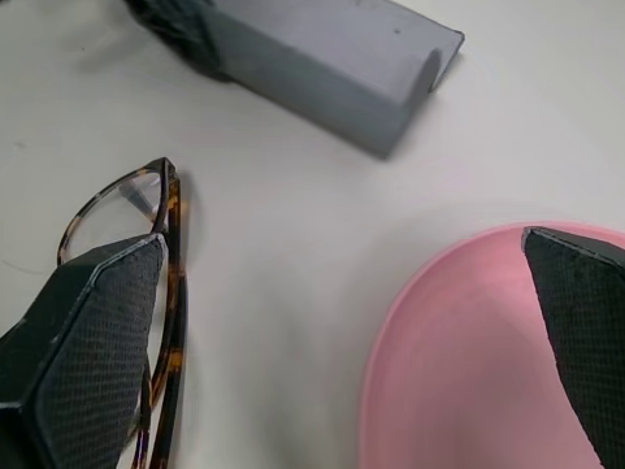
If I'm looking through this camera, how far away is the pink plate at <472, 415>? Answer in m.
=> 0.177 m
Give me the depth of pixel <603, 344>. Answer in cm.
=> 7.8 cm
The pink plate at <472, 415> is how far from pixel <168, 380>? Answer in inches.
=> 4.1 in
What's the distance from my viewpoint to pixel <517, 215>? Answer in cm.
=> 24.4 cm
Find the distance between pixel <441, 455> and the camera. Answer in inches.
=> 6.6 in
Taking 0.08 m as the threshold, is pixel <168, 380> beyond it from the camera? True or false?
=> true
